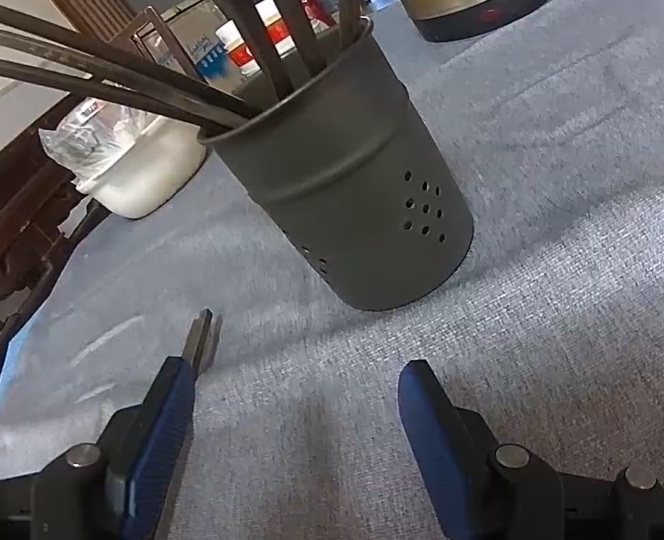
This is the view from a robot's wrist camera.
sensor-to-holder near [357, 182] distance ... 0.154 meters
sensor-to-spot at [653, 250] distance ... 0.132 meters
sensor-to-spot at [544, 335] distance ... 0.143 meters
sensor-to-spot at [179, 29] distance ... 1.831 meters
